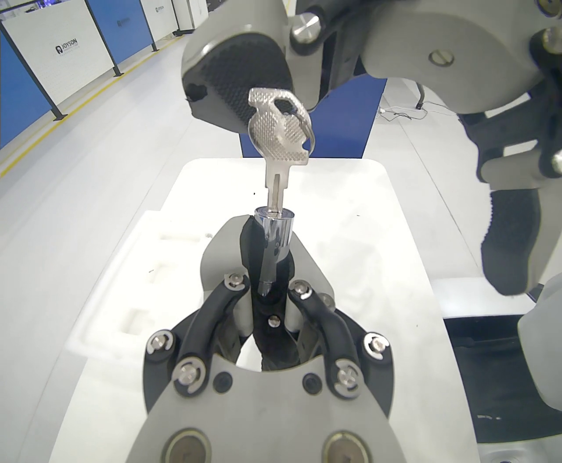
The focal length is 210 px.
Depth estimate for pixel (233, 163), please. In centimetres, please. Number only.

64.8

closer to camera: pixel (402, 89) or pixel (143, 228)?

pixel (143, 228)

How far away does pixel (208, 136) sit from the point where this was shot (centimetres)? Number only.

192.4

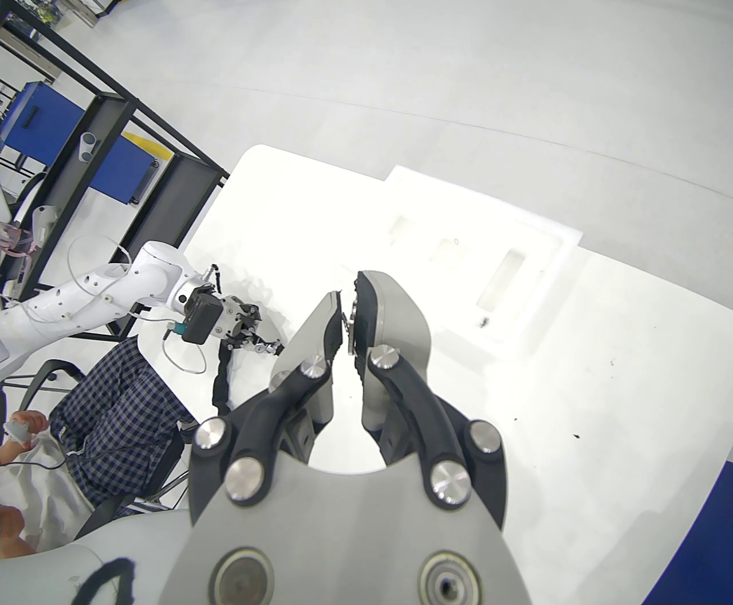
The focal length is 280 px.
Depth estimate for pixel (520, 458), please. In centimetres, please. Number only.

34.8

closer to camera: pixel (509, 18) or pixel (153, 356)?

pixel (153, 356)

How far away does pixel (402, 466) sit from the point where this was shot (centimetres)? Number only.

6.2

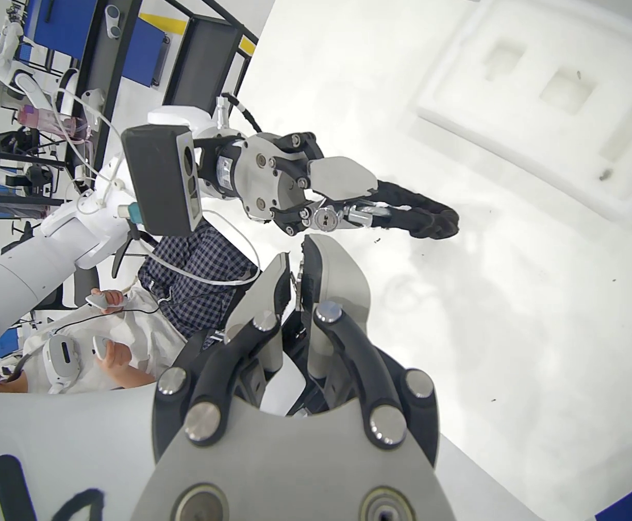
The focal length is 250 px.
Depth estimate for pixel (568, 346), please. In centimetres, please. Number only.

32.9

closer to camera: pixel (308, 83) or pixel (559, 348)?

pixel (559, 348)

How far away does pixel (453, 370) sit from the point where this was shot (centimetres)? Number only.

40.5

